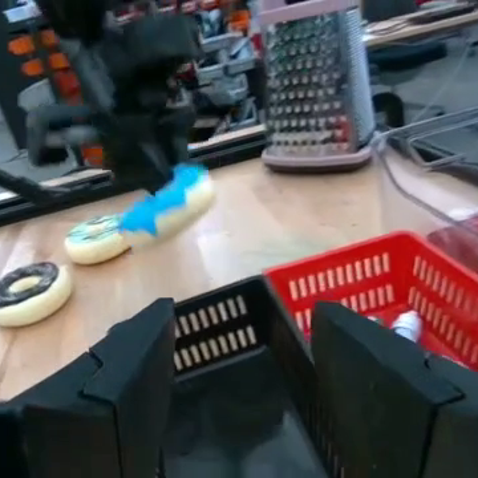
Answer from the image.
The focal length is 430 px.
end effector tip to the red basket near (388,274) distance	0.24 m.
